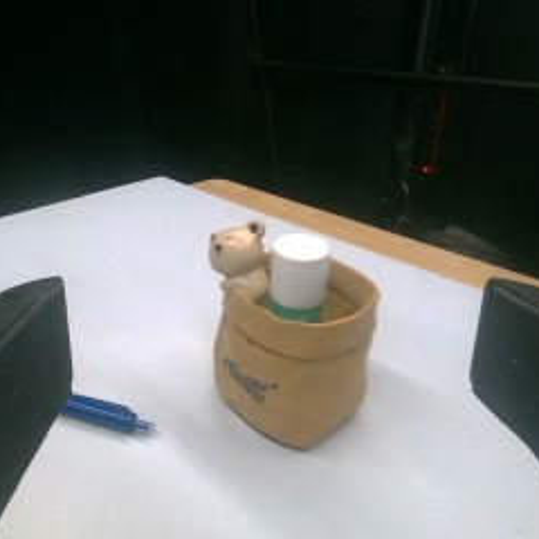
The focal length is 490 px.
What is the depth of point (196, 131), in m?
1.428
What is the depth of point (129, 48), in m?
1.184
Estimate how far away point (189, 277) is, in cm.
41.5
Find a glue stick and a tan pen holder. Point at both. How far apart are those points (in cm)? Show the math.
Glue stick: at (302, 250), depth ≈ 21.3 cm
Tan pen holder: at (288, 364), depth ≈ 22.4 cm
Difference across the image ≈ 5.2 cm
Depth difference = 22.4 - 21.3 = 1.1 cm
Distance = √(difference across the image² + depth difference²) = √(5.2² + 1.1²) = 5.3 cm
